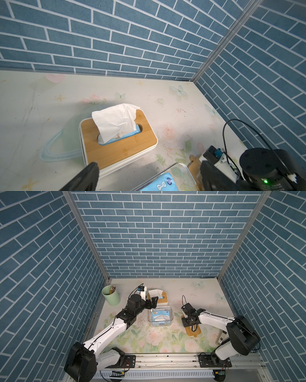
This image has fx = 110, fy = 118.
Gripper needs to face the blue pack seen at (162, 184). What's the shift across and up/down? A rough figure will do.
To point right at the blue pack seen at (162, 184), I need to shift 3 cm right and 17 cm down.
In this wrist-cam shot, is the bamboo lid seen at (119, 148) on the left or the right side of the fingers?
With respect to the fingers, the bamboo lid seen at (119, 148) is located on the left.
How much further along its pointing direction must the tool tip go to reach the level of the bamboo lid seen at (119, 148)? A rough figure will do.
The approach-axis offset between the TCP and the bamboo lid seen at (119, 148) is 11 cm.
